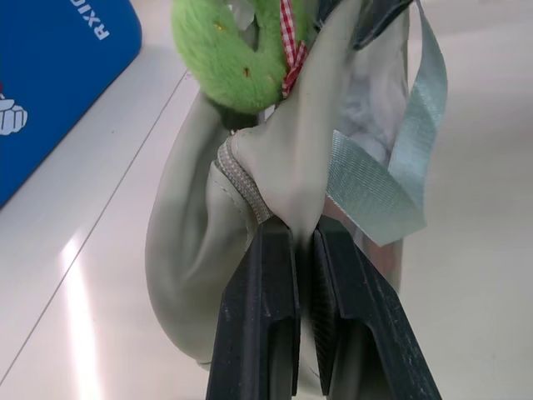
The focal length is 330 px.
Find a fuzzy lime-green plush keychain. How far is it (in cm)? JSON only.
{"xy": [241, 77], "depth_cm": 9.9}
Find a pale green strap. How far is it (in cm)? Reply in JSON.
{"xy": [381, 199], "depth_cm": 10.9}
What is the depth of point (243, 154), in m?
0.09
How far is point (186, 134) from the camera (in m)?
0.10
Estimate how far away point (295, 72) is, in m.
0.11
